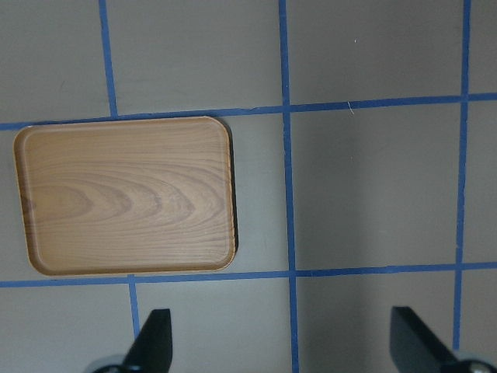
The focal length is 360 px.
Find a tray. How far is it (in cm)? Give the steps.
Location: (132, 196)
Endpoints: (21, 203), (232, 192)
Size in the image = sqrt((232 - 21)**2 + (203 - 192)**2) = 211 px
Physical size ~ 31.3 cm
Depth = focal length * physical size / size in the image = 360 * 31.3 / 211 = 53.4 cm
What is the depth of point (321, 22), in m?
0.484
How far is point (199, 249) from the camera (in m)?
0.533
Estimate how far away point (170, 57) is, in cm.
49.8
